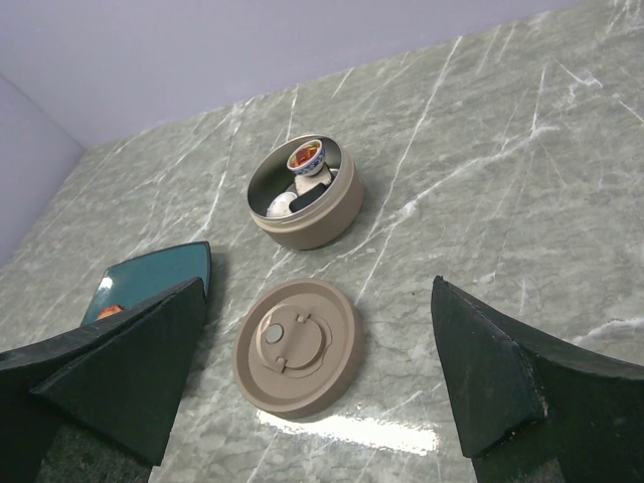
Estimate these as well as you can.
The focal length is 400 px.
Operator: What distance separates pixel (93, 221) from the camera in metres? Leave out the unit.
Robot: 0.644
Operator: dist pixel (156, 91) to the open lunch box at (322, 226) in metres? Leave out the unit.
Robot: 0.510
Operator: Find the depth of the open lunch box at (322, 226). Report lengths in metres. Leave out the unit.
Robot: 0.366
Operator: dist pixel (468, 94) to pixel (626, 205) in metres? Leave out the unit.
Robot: 0.206
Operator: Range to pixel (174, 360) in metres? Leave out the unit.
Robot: 0.122
